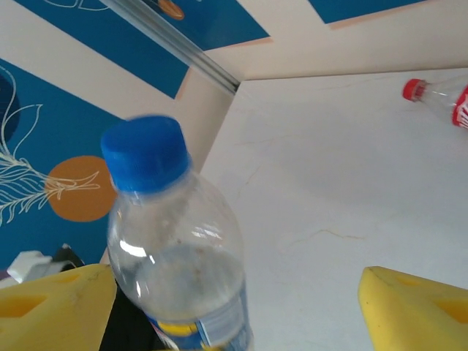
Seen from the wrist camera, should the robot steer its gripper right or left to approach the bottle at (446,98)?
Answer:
Right.
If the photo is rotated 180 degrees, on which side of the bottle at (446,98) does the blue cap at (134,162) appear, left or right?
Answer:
Right.
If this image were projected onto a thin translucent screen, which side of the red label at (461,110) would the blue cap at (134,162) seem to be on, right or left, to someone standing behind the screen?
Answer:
Right.
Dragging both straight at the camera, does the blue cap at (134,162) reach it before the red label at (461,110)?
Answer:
Yes.
